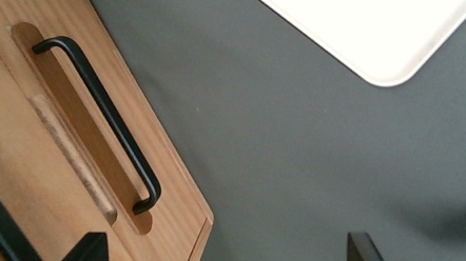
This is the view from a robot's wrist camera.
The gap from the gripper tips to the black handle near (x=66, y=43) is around 24.2 cm.
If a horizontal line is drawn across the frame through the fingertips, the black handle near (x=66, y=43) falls above it.
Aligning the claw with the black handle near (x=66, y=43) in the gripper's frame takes 13.8 cm left and 7.7 cm up.
